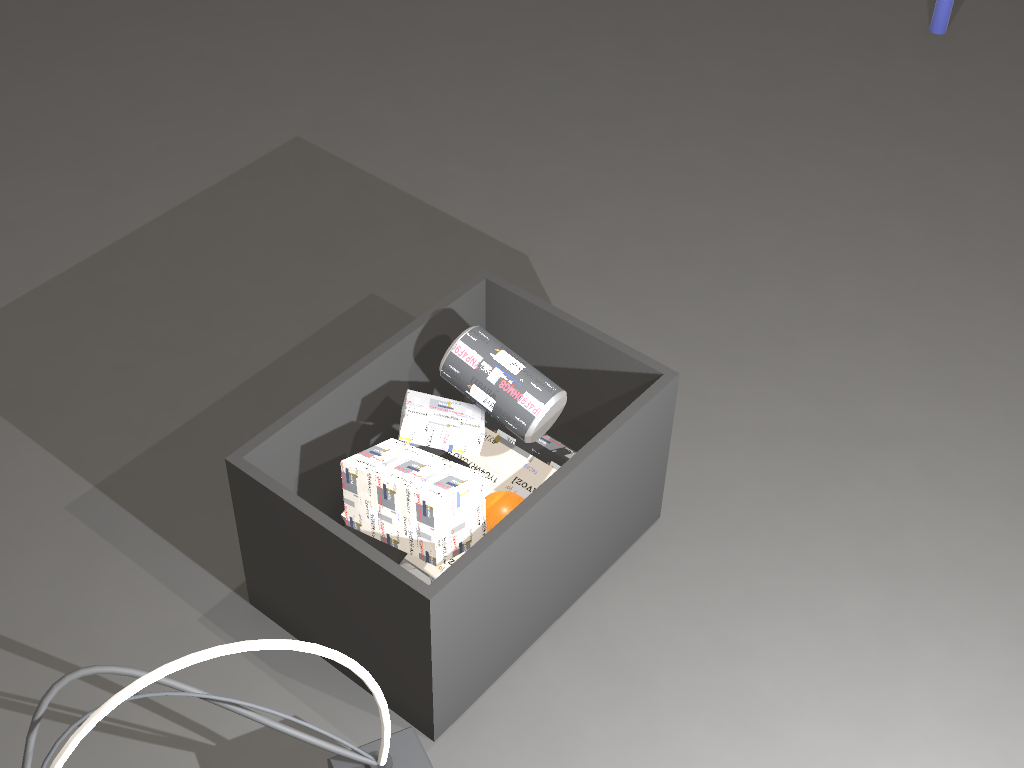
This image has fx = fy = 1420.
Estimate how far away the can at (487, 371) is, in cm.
144.2
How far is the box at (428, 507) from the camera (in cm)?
136.5
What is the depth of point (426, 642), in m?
1.270
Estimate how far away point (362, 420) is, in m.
1.479
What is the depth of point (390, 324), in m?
1.822
